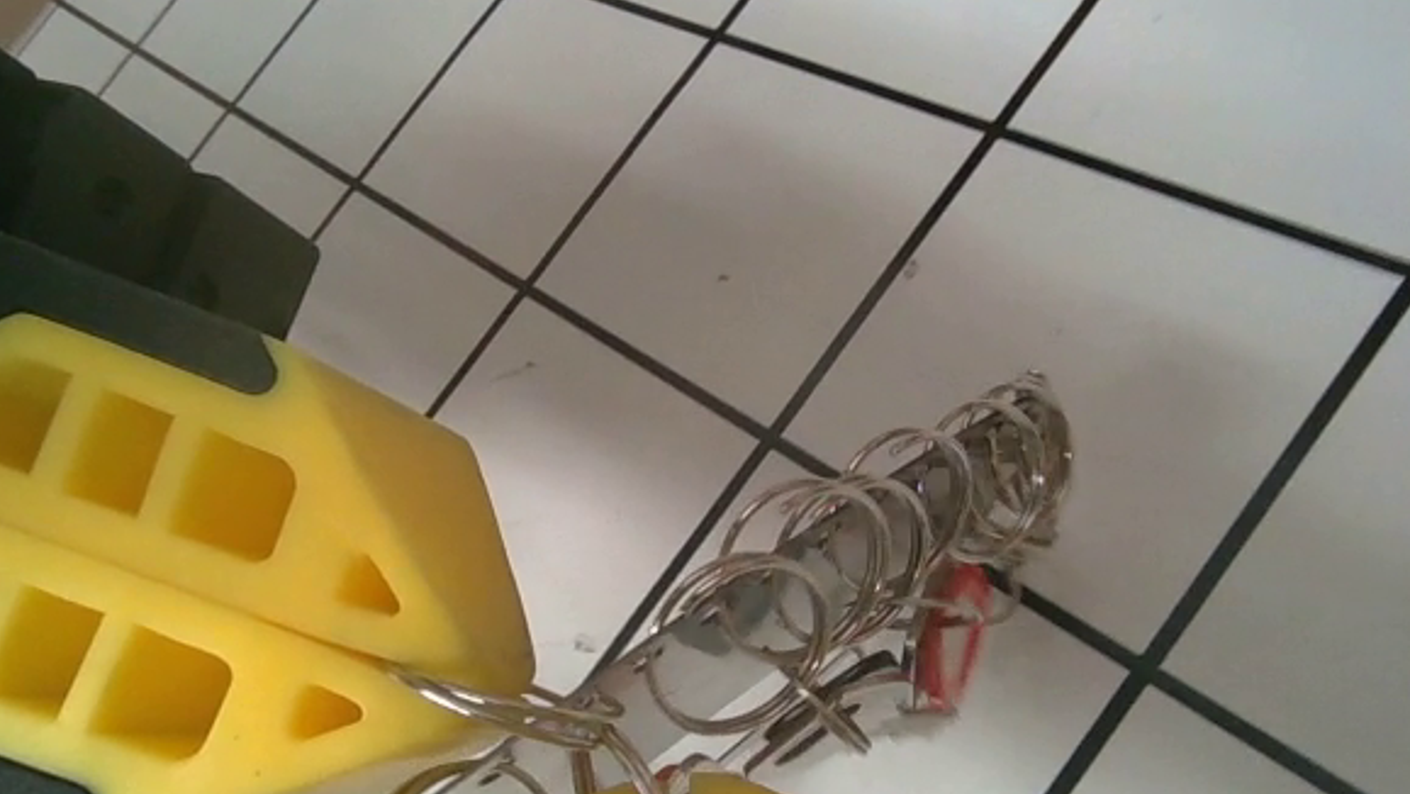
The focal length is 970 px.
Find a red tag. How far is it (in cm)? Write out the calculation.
Position in the image: (950, 639)
Opposite edges: (934, 707), (970, 565)
Size in the image = √((970 - 934)² + (707 - 565)²) = 146 px
Real size ≈ 3.1 cm
Depth = focal length · real size / size in the image = 970 · 3.1 / 146 = 20.6 cm
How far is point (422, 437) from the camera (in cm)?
10.5
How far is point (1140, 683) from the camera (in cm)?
19.2
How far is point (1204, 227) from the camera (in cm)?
21.9
